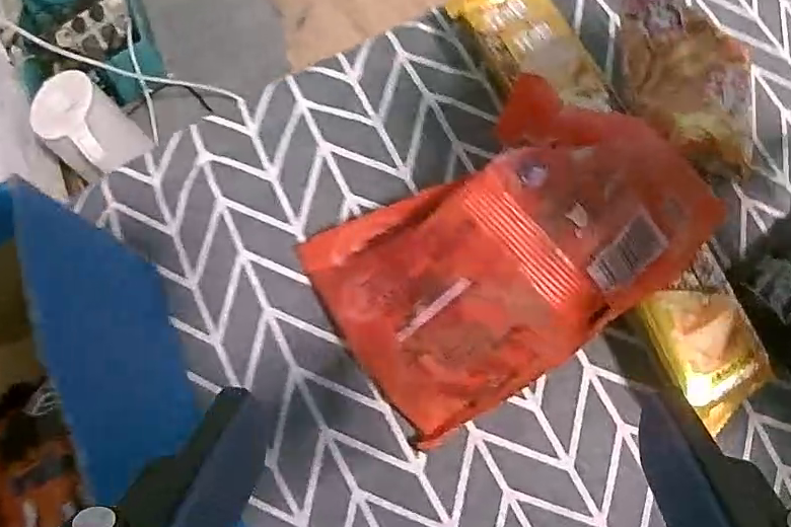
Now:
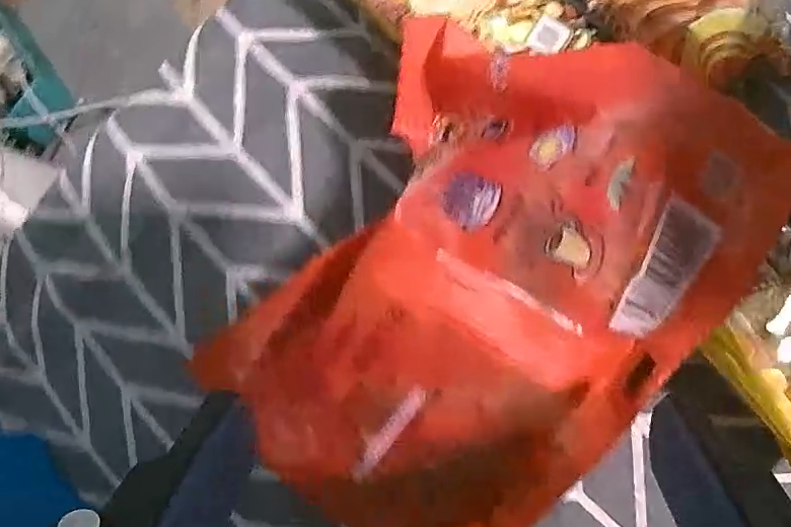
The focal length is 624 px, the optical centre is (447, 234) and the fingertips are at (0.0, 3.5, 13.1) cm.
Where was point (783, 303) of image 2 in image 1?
[699, 304]
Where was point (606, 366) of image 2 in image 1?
[580, 297]
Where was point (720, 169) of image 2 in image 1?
[674, 206]
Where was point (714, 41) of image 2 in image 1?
[689, 129]
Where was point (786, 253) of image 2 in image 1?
[708, 273]
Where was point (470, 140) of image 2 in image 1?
[536, 146]
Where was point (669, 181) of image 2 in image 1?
[642, 200]
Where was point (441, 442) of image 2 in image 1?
[467, 320]
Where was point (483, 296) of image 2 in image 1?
[522, 228]
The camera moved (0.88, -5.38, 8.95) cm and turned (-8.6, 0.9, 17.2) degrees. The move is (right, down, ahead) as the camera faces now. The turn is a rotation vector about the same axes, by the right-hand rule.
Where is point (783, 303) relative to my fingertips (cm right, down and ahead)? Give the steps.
Match in image 1: (699, 304)
Lens distortion: noticeable, but triangulation still works here
Corrected for the turn = (699, 304) rotated by (8.6, -0.9, -17.2) degrees = (684, 135)
Parallax in y = 135 - 303 = -168 px
Pixels from centre = 135 - 234 = -99 px
Depth = (focal length * move down - pixels from centre * move ahead) / parallax = (624 * (-5.38) - (-99) * 8.95) / (-168) = (-3357.12 - (-886.05)) / (-168) = -2471.07 / (-168) = 14.7 cm
Right of the camera ≈ 8.9 cm
Down from the camera ≈ 1.8 cm
Offset = (right, down, depth) - fingertips = (8.9, 1.8, 14.7) - (0.0, 3.5, 13.1) = (8.9, -1.7, 1.6) cm
Between the fingers? no
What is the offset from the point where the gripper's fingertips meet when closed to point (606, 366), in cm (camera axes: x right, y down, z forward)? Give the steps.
Match in image 1: (580, 297)
Lens distortion: small
Corrected for the turn = (580, 297) rotated by (8.6, -0.9, -17.2) degrees = (569, 164)
Parallax in y = 164 - 366 = -202 px
Pixels from centre = 164 - 234 = -70 px
Depth = (focal length * move down - pixels from centre * move ahead) / parallax = (624 * (-5.38) - (-70) * 8.95) / (-202) = (-3357.12 - (-626.5)) / (-202) = -2730.62 / (-202) = 13.5 cm
Right of the camera ≈ 3.6 cm
Down from the camera ≈ 3.0 cm
Offset = (right, down, depth) - fingertips = (3.6, 3.0, 13.5) - (0.0, 3.5, 13.1) = (3.6, -0.5, 0.4) cm
Between the fingers? maybe
